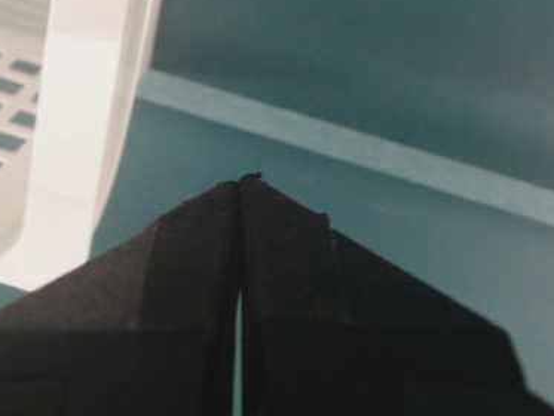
Given 20 cm, is pixel [441, 33] nearer the camera than that? Return a boolean.
false
What's the depth to pixel [369, 168] (cm)?
33.7
Is pixel [77, 198] more in the foreground than pixel [287, 42]? Return a boolean.
true
Distance from pixel [545, 335] to pixel [77, 198] (cm)?
20.4
How much depth separates pixel [115, 85] from pixel [545, 335] (cm)?
14.6
